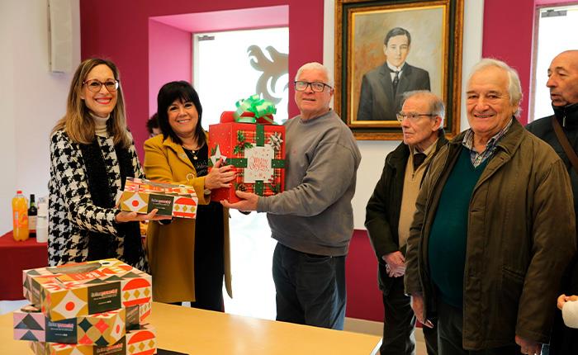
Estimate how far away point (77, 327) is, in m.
1.124
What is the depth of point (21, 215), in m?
3.309
